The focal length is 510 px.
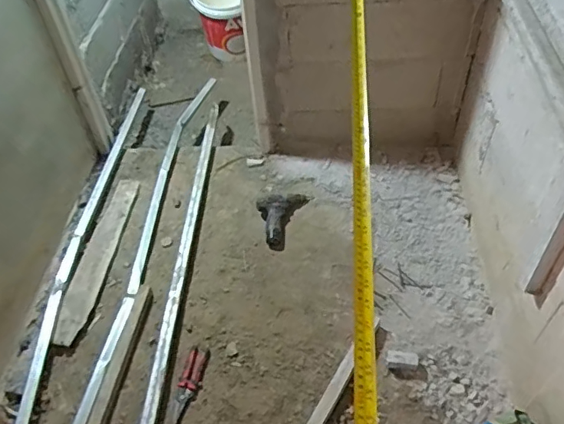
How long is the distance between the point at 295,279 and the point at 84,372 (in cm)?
69.8

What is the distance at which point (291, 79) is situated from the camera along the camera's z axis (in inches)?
71.52

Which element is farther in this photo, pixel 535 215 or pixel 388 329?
pixel 388 329

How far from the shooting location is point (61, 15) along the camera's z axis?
1821 mm

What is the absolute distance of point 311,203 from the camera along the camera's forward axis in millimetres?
1867

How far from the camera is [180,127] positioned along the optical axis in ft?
7.20

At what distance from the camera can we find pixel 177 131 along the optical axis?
215.9 cm

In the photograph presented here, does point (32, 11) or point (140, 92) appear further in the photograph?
point (140, 92)

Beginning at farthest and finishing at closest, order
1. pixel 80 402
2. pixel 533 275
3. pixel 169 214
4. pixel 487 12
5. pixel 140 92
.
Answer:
pixel 140 92, pixel 169 214, pixel 487 12, pixel 80 402, pixel 533 275

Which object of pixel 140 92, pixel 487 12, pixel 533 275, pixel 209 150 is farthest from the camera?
pixel 140 92

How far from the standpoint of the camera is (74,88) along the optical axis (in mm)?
1848

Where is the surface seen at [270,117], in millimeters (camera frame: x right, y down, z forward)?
(-45, -367, 1966)

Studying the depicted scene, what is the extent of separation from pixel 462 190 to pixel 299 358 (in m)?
0.88

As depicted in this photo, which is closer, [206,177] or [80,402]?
[80,402]

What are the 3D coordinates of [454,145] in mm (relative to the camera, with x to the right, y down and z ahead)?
(668, -257, 1970)

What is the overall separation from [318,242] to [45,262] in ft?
3.04

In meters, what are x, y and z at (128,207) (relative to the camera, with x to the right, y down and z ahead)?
(-0.581, -0.016, 1.906)

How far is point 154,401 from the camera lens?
4.451 ft

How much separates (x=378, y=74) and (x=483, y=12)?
0.38 metres

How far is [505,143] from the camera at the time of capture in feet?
4.74

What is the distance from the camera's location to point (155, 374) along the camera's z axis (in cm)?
140.3

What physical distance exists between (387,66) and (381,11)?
20.7cm

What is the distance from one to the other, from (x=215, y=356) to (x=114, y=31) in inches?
62.26
